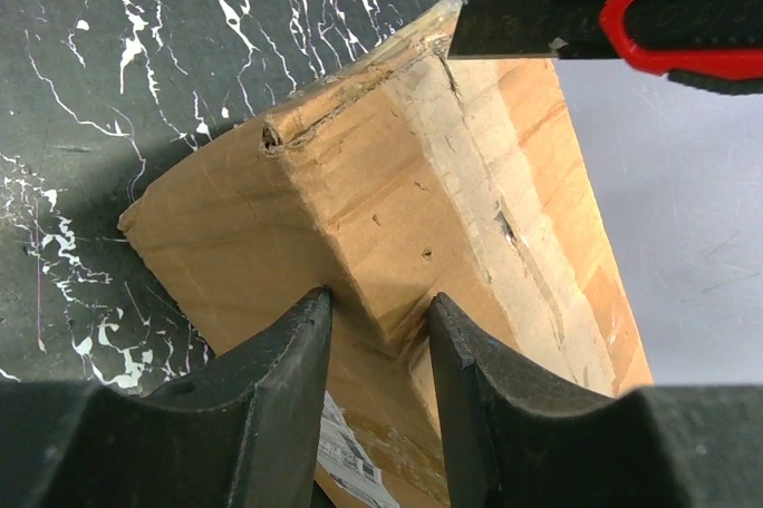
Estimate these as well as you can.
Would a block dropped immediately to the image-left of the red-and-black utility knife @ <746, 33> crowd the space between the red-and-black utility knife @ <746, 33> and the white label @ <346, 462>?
yes
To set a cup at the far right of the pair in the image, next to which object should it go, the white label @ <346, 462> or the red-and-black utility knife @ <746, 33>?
the red-and-black utility knife
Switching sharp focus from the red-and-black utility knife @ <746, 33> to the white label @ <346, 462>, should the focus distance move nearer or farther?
farther
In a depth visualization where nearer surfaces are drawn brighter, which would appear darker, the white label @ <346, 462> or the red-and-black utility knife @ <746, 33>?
the white label
